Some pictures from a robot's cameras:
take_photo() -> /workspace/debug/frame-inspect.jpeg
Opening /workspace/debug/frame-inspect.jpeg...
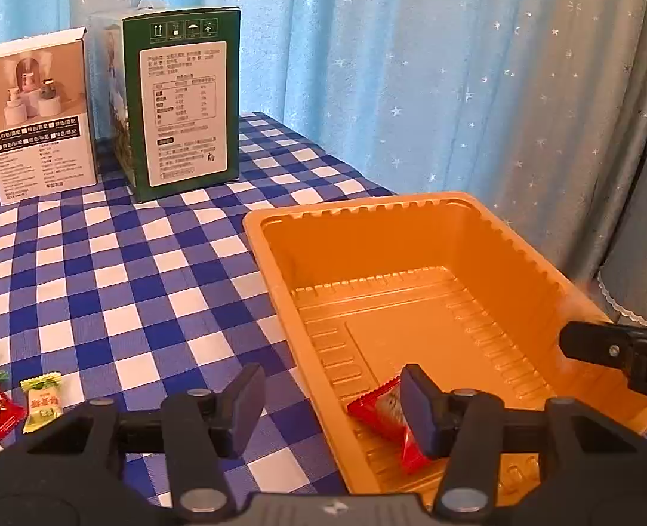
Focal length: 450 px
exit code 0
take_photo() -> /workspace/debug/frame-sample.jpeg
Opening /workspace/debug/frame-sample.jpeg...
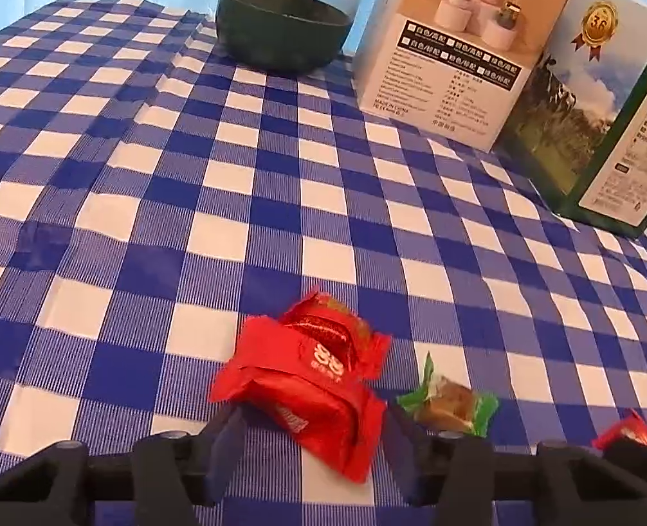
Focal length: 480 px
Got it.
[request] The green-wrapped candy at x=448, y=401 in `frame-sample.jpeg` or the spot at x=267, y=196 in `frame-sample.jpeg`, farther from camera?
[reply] the spot at x=267, y=196 in `frame-sample.jpeg`
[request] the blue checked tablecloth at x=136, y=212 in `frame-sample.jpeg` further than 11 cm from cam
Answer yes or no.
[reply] yes
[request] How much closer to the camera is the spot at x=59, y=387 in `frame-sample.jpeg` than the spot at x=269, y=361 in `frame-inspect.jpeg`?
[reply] 15.1 cm
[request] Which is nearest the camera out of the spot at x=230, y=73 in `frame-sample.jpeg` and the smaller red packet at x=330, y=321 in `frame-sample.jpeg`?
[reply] the smaller red packet at x=330, y=321 in `frame-sample.jpeg`
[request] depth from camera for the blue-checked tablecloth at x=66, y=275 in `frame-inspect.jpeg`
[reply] roughly 34.9 cm
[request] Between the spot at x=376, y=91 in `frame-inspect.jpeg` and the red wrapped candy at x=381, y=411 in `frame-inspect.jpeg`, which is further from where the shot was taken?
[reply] the spot at x=376, y=91 in `frame-inspect.jpeg`
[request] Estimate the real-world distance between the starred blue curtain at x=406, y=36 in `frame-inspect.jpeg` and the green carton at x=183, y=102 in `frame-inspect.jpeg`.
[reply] roughly 52.6 cm
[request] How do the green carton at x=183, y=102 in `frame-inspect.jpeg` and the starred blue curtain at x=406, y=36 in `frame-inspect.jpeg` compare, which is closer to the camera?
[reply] the green carton
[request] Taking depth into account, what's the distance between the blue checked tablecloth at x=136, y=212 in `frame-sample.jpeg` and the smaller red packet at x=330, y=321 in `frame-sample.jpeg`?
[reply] roughly 11.1 cm
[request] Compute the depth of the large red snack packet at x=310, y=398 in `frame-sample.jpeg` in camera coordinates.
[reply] roughly 16.1 cm
